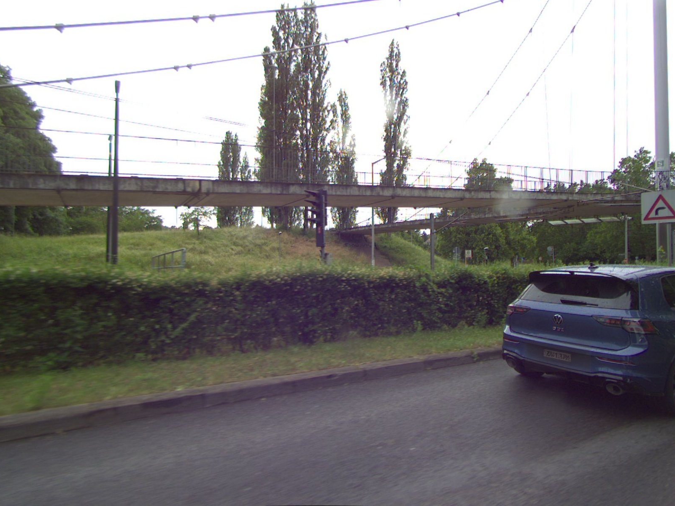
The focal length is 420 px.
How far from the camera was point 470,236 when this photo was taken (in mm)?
57580

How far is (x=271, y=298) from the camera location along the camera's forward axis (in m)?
6.77

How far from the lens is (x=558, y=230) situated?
81.0 meters

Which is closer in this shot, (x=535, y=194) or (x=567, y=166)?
(x=535, y=194)

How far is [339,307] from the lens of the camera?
7.71 meters

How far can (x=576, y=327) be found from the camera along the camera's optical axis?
12.8ft

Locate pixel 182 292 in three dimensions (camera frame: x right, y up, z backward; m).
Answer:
(-2.31, -0.56, -6.07)

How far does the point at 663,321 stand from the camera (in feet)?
13.6

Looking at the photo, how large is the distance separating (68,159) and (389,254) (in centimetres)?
4222

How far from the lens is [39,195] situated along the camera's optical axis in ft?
38.1

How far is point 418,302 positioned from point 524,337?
447 centimetres

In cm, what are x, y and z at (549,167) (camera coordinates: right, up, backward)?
(1101, 429, -2216)

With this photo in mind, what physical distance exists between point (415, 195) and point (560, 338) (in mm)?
14251

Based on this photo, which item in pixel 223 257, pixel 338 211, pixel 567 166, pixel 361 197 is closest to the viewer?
pixel 361 197

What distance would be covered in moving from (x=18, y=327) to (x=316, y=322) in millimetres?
4294

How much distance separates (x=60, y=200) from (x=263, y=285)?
9.77m

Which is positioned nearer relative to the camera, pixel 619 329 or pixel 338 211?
pixel 619 329

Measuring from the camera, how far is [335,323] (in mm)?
7497

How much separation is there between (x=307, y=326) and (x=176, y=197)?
877cm

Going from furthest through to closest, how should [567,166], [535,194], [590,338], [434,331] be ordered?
[567,166], [535,194], [434,331], [590,338]

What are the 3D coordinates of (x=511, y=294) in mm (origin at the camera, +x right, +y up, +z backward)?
(1790, -417, -4388)

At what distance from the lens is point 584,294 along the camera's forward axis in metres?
3.93
